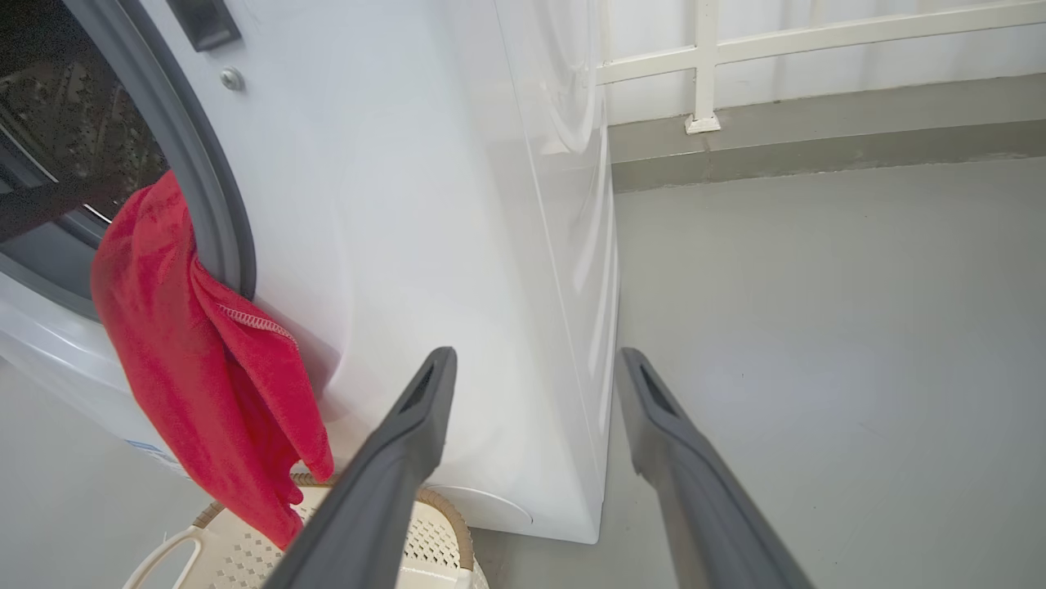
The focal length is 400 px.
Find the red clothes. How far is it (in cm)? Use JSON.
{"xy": [205, 369], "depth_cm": 24.5}
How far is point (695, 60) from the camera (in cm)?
87.2
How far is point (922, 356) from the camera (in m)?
0.487
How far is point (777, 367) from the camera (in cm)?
52.7
